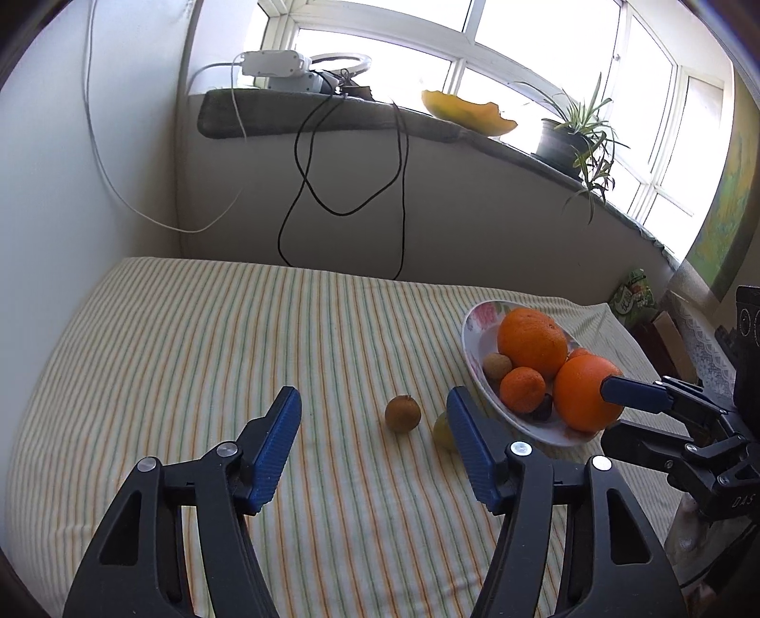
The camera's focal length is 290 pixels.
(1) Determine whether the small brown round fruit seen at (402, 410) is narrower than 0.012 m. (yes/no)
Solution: no
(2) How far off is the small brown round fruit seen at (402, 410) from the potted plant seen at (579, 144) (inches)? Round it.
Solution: around 24 in
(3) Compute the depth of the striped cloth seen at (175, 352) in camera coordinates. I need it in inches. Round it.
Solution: around 8 in
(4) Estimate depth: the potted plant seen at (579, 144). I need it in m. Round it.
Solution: around 0.40 m
